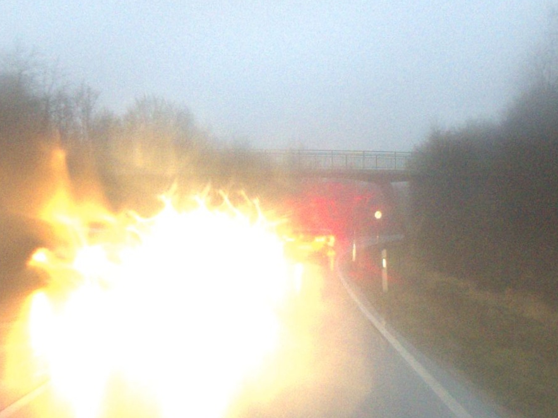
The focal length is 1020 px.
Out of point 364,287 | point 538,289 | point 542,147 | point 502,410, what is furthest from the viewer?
point 542,147

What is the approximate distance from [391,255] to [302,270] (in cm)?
1179

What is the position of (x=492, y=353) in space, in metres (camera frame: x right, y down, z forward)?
(2.73, 1.76, 12.94)

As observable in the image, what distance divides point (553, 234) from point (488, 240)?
12.3m

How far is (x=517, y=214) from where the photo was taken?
3099cm

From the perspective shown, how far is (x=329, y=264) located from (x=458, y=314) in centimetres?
2009

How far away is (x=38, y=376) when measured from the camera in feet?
34.3

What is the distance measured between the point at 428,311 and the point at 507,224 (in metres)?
11.9

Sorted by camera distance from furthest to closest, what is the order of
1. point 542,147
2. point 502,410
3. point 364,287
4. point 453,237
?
point 453,237, point 542,147, point 364,287, point 502,410

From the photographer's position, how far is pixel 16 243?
1798 inches

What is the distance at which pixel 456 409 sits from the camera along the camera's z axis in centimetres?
909

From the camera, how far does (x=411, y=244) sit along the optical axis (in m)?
26.0

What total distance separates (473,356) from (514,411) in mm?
3928

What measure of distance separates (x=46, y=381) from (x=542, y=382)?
512 cm

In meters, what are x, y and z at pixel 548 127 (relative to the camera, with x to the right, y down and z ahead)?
(10.50, -3.01, 39.66)

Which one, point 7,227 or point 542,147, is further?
point 7,227

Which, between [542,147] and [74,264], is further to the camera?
[542,147]

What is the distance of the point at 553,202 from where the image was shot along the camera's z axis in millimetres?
28150

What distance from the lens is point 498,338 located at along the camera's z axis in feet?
47.2

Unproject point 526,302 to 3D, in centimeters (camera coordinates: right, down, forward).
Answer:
(578, 209, 2368)

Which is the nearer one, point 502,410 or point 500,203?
point 502,410

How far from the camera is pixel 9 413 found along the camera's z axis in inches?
331

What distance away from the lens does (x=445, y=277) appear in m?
32.0
